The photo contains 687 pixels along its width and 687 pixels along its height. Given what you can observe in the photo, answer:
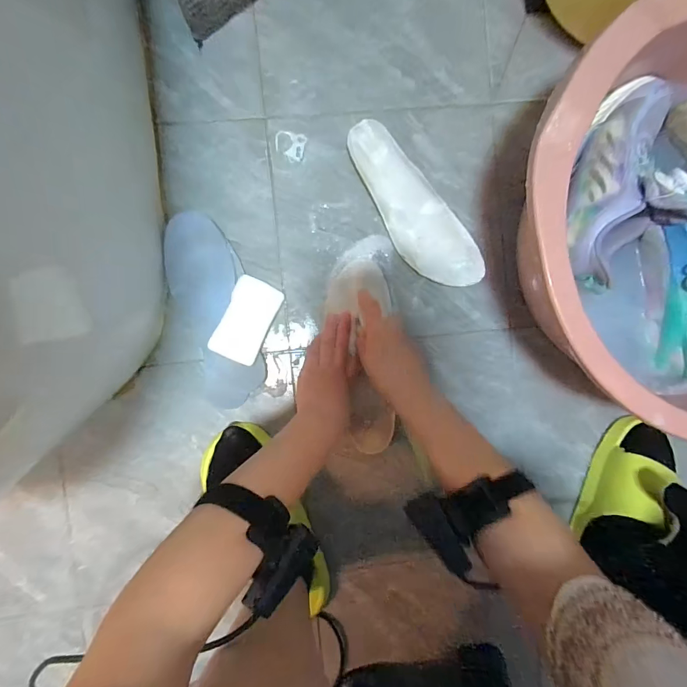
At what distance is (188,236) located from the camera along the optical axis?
0.461 metres

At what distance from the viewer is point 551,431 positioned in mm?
526

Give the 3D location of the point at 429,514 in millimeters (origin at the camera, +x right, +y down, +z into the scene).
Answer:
(81, 160, 352)

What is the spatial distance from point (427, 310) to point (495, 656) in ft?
1.424

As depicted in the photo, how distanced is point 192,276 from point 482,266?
371mm

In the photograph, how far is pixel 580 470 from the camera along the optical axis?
0.528 metres

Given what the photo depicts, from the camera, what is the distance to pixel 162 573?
0.234 m

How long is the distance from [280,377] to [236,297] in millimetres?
117

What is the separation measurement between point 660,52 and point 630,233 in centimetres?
23.6

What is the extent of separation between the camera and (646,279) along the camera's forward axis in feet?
1.461

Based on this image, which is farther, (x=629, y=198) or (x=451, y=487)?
(x=629, y=198)

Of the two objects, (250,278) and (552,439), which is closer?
(250,278)

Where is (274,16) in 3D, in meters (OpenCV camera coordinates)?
(-0.086, -0.410, 0.469)

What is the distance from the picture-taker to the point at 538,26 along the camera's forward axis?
504mm

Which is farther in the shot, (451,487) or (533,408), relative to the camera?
(533,408)

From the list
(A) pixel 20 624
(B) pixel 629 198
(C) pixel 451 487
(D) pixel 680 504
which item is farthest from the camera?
(A) pixel 20 624

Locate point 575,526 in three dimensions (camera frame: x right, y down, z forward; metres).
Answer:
(0.317, 0.250, 0.513)

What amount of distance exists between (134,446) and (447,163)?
1.808 feet

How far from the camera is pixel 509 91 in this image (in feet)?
1.590

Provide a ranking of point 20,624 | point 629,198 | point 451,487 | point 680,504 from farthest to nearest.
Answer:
1. point 20,624
2. point 680,504
3. point 629,198
4. point 451,487

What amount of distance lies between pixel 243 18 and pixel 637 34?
0.426 m

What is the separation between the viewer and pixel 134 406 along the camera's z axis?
18.85 inches

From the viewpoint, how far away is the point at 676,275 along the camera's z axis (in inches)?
16.66
